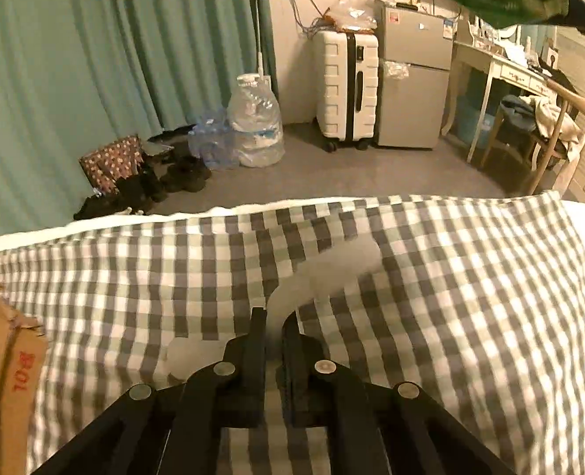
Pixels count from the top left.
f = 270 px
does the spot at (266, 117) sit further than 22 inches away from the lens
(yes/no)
yes
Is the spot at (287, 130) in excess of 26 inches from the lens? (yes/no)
yes
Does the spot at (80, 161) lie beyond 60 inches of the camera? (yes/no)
no
